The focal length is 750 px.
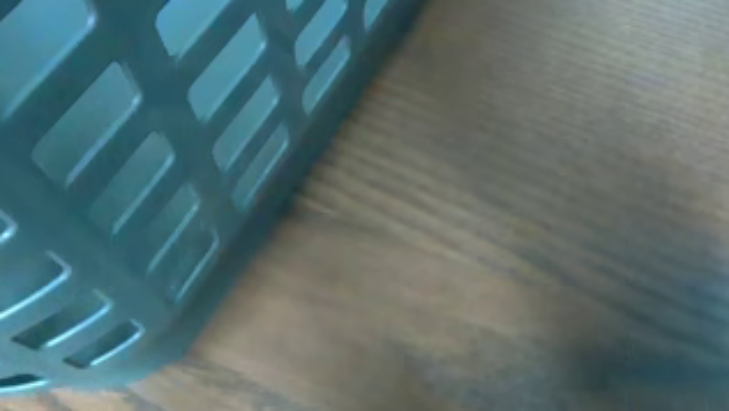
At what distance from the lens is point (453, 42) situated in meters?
0.29

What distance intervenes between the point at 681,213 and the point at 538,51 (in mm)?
83

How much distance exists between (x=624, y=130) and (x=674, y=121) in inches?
0.78

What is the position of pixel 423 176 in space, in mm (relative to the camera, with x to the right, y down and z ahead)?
(21, -10, 263)

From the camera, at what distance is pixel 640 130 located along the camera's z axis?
262 mm

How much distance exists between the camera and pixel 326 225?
0.26 meters

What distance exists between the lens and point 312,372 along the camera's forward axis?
234mm

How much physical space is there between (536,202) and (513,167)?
16mm

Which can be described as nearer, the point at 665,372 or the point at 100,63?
the point at 100,63

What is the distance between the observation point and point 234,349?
24.1cm

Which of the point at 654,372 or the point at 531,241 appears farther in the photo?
the point at 531,241

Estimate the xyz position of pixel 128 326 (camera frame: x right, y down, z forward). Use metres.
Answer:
(-0.060, 0.031, 0.202)

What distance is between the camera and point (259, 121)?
20.4 centimetres

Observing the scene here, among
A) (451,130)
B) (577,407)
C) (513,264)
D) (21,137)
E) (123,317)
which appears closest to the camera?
(21,137)

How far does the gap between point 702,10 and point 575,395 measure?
16.6 centimetres

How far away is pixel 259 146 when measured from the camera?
0.20 m

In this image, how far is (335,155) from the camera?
27.0cm

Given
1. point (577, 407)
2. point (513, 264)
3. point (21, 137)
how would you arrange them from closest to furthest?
point (21, 137) → point (577, 407) → point (513, 264)

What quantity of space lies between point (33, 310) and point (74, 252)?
0.02 m

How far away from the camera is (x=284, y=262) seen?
0.25 metres

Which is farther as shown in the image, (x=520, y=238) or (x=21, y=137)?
(x=520, y=238)

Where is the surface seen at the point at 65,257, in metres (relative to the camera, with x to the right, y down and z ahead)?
(-0.057, 0.010, 0.156)

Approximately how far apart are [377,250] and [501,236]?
0.137 ft
